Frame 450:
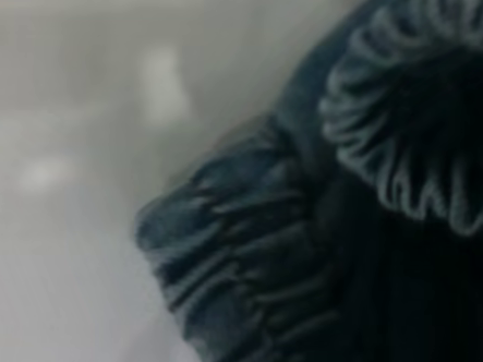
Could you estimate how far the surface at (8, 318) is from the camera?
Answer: Approx. 158 mm
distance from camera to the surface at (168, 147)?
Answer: Approx. 164 mm
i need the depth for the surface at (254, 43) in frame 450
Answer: Approx. 167 mm
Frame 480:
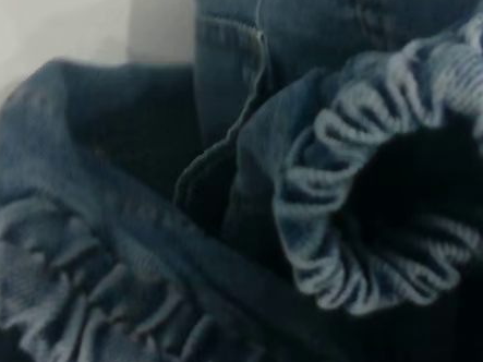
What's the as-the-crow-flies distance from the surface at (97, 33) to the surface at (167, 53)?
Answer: Approx. 33 mm
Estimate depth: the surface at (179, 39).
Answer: Approx. 325 mm
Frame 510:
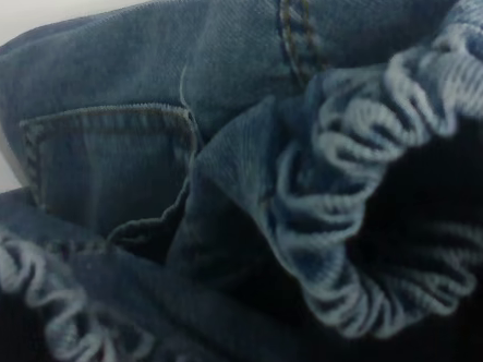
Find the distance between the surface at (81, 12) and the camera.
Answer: Approx. 356 mm
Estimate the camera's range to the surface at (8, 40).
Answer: Approx. 343 mm
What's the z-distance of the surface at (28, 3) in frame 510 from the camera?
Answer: Approx. 348 mm
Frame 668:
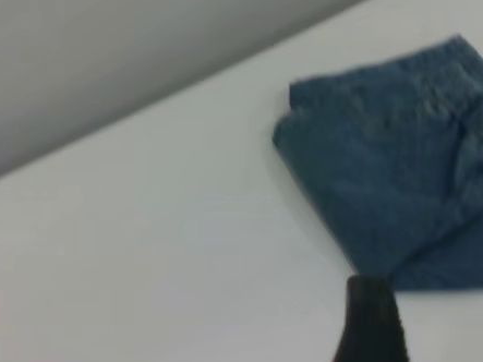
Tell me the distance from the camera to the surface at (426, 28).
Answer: Approx. 815 mm
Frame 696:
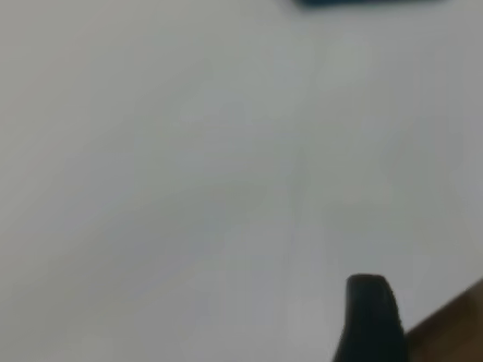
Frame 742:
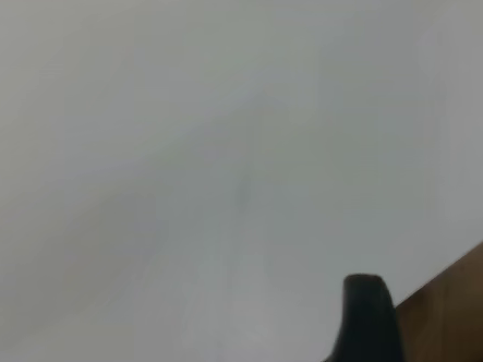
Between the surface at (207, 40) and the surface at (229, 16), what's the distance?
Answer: Approx. 23 mm
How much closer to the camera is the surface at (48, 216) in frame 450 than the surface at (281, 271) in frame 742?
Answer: 242 mm
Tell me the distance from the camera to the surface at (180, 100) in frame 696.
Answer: Approx. 489 mm
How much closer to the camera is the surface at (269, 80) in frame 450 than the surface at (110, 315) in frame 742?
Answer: 225 mm
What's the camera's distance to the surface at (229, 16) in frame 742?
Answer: Approx. 449 mm
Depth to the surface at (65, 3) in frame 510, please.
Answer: Approx. 354 mm
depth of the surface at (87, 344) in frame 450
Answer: Approx. 165 mm
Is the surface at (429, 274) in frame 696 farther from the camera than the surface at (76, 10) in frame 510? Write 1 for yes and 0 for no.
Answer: 1
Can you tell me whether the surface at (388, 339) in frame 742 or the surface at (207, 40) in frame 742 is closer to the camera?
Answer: The surface at (388, 339) in frame 742
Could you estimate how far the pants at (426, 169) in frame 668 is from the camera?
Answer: Approx. 700 mm
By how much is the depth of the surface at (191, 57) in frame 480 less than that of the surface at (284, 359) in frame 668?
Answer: 294 mm
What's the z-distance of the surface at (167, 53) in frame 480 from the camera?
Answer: Approx. 322 mm
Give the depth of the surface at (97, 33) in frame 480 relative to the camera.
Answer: Approx. 308 mm
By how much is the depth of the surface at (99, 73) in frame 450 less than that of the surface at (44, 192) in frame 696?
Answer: 313 mm
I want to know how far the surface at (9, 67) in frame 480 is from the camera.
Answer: Approx. 293 mm
